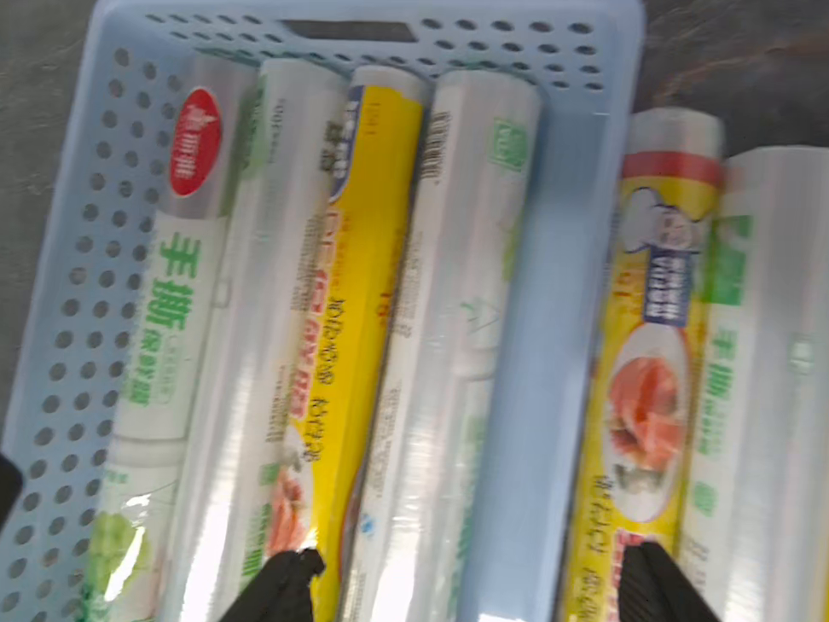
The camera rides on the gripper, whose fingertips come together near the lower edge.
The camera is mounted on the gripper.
how far left or right do the fingers have to go to be in line with the silvery-white roll at <789, 231>
(Unit: centimeters)
Answer: 11.4 centimeters to the right
how far left or right do the fingers have to go to be in line with the basket at <555, 29>
(Unit: centimeters)
Answer: 3.3 centimeters to the right
How much further along its pointing direction must the tool tip go to reach the level of the basket at <555, 29>? (Unit: centimeters)
Answer: Approximately 16.5 centimeters
How far to go forward till I'm level with the silvery-white roll at <789, 231>? (Unit: centimeters)
Answer: Approximately 12.4 centimeters
